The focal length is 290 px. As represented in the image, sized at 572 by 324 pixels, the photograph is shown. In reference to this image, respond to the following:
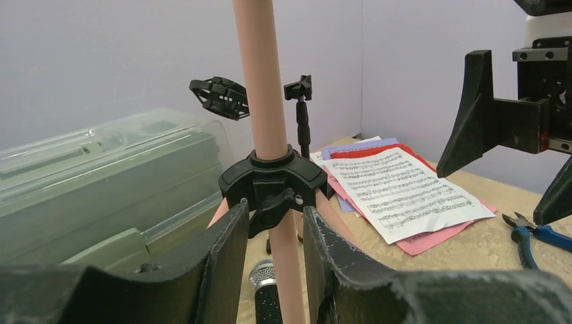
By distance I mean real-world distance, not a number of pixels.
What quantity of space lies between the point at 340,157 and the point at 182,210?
1.462ft

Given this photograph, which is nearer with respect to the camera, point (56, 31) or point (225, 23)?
point (56, 31)

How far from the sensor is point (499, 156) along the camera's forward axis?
614 mm

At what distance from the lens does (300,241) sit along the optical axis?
1.576 ft

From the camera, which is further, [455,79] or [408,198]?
[455,79]

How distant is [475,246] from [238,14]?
471mm

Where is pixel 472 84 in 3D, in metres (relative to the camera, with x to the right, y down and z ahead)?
(0.169, -0.073, 0.266)

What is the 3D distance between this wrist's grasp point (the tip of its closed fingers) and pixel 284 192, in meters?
0.017

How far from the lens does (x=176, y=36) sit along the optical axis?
52.3cm

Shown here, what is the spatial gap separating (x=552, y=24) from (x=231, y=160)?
0.374m

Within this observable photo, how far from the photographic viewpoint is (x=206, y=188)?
0.413 m

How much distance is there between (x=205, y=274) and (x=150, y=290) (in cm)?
3.0

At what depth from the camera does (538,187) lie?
57.0cm

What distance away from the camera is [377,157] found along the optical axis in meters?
0.719

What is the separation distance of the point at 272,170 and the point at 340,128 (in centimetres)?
71.4

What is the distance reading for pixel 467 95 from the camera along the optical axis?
271 millimetres

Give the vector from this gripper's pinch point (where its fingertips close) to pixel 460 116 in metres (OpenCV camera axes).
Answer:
(0.171, -0.069, 0.128)

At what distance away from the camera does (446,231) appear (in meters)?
0.468

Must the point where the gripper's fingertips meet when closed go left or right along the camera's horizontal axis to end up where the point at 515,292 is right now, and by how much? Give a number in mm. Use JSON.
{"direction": "right", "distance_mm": 32}

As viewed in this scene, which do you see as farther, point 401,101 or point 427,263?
point 401,101

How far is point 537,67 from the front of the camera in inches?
9.60

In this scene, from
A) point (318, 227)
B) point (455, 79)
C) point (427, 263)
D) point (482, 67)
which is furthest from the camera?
point (455, 79)

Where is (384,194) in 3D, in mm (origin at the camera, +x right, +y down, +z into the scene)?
(188, 62, 573)

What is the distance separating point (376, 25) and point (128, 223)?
2.376 ft

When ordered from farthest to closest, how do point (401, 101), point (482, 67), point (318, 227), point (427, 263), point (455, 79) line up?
point (401, 101), point (455, 79), point (427, 263), point (482, 67), point (318, 227)

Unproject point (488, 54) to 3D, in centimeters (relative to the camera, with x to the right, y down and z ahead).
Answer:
(17.9, -9.8, 26.0)

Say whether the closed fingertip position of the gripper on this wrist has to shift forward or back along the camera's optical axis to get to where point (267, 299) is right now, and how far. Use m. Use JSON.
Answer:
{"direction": "forward", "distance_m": 0.197}
